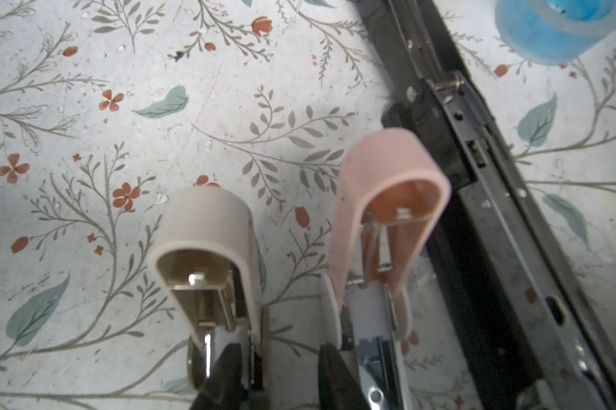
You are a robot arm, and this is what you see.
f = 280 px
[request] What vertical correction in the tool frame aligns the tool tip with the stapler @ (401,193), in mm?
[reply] Up: 61 millimeters
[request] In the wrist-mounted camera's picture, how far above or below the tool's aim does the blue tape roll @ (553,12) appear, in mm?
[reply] Up: 103 millimeters
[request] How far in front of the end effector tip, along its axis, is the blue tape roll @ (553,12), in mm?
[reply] 92 millimeters
